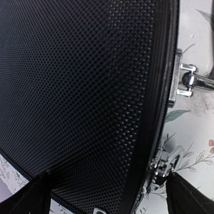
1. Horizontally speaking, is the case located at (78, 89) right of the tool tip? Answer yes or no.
no
